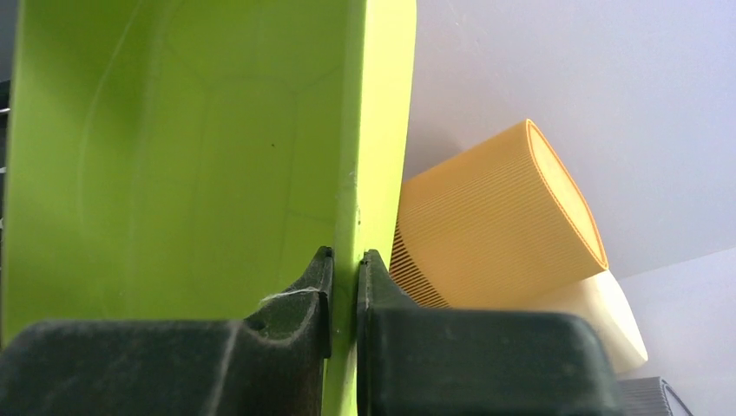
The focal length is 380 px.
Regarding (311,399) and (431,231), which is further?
(431,231)

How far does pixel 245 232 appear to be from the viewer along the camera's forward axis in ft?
0.81

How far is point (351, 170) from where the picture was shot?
0.418 ft

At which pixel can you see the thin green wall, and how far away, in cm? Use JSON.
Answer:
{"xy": [174, 157], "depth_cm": 26.8}

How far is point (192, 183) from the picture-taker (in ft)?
0.87

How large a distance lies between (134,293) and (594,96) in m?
0.67

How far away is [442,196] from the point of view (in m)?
0.51

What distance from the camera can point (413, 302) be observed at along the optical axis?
0.09 metres

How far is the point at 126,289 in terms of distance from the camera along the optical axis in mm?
277

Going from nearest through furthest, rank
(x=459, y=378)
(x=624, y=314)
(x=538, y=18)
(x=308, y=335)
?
1. (x=459, y=378)
2. (x=308, y=335)
3. (x=538, y=18)
4. (x=624, y=314)

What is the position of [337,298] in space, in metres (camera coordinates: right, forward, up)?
(-0.010, 0.123, -0.028)

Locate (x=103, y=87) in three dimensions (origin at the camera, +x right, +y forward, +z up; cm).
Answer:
(-18.8, 26.3, 8.8)

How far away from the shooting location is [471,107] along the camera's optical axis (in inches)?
25.48

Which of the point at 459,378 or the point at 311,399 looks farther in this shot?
the point at 311,399

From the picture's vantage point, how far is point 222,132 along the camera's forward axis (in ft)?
0.83

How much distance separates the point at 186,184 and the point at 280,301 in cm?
21.1

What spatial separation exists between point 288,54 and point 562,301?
536 mm

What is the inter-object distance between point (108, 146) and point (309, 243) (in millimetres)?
169
